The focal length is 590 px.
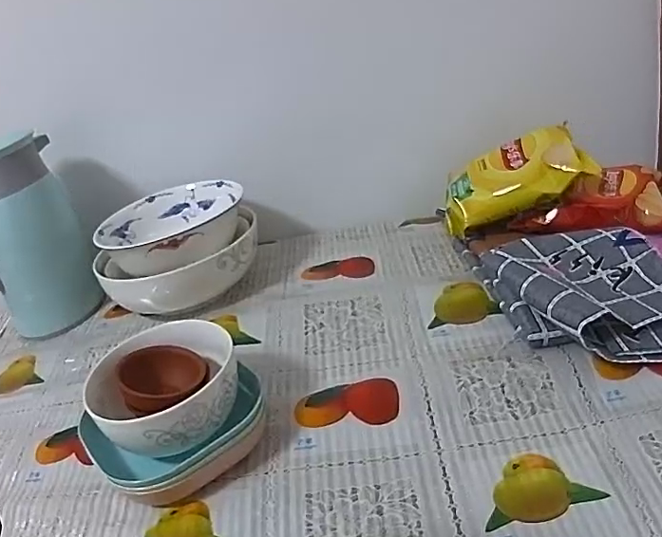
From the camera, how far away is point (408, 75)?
0.71 meters

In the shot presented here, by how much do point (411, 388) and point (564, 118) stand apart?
0.49 metres

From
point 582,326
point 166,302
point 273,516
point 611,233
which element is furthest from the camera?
point 166,302

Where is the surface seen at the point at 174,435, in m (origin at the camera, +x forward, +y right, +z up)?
(0.380, -0.109, -0.110)

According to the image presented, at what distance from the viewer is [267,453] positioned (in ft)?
1.39

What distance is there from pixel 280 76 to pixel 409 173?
0.21 metres

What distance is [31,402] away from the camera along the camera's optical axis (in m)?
0.53

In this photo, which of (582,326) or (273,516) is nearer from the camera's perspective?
(273,516)

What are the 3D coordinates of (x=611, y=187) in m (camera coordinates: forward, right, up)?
(0.623, 0.319, 0.106)

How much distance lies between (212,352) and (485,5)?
543mm

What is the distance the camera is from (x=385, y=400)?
0.45 m

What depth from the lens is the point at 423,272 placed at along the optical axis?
0.63 metres

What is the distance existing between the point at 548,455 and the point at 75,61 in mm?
692

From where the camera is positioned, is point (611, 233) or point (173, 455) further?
point (611, 233)

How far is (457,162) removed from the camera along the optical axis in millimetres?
761

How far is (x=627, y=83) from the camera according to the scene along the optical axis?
0.72 m

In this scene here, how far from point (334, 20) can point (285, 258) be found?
304 millimetres

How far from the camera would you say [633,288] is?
0.49 m

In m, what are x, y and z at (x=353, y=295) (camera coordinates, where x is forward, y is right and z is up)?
(0.600, 0.023, -0.028)

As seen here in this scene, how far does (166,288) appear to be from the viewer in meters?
0.59

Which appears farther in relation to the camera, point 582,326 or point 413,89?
point 413,89

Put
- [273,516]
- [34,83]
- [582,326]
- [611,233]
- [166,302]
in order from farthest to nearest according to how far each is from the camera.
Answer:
[34,83]
[166,302]
[611,233]
[582,326]
[273,516]

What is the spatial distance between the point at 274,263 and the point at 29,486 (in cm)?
39.0
